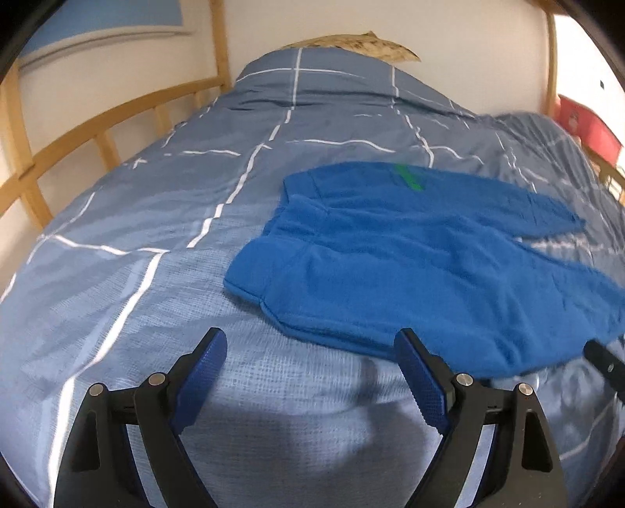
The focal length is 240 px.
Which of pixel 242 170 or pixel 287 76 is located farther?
pixel 287 76

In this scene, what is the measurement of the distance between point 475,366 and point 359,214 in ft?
0.58

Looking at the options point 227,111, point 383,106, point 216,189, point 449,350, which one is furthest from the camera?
point 383,106

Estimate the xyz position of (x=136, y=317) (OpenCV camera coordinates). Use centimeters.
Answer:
(-13.7, 4.1, 15.1)

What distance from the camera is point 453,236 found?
7.90 inches

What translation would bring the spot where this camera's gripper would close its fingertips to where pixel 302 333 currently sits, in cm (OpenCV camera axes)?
(-0.5, 0.8, 1.9)

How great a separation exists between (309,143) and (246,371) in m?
0.40

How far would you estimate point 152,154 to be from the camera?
0.45 meters

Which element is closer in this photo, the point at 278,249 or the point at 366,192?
the point at 278,249

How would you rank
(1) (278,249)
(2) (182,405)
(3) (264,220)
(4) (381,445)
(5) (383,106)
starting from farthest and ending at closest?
(5) (383,106)
(3) (264,220)
(1) (278,249)
(4) (381,445)
(2) (182,405)

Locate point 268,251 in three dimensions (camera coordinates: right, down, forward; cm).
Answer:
(-3.3, -1.2, 19.4)

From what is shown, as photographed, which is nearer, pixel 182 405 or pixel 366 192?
pixel 182 405

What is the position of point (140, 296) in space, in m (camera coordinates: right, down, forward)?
(-0.145, 0.026, 0.168)

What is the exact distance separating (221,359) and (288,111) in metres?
0.68

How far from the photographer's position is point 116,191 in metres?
0.34

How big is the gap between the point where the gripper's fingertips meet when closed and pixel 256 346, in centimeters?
3.9

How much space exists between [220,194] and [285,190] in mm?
97

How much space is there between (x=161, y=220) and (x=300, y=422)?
0.30 metres

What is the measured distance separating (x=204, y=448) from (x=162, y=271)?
0.515ft

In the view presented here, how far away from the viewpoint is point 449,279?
0.595 ft

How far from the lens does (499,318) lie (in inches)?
5.74

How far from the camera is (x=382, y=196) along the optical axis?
11.26 inches

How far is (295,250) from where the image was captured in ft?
0.64

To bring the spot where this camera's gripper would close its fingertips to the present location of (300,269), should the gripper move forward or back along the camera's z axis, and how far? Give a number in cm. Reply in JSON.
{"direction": "forward", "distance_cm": 4.6}

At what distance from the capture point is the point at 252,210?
0.29 metres

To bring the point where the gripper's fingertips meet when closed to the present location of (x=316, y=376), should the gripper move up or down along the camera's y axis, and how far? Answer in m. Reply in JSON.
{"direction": "down", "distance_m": 0.028}

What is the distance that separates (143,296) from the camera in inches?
6.60
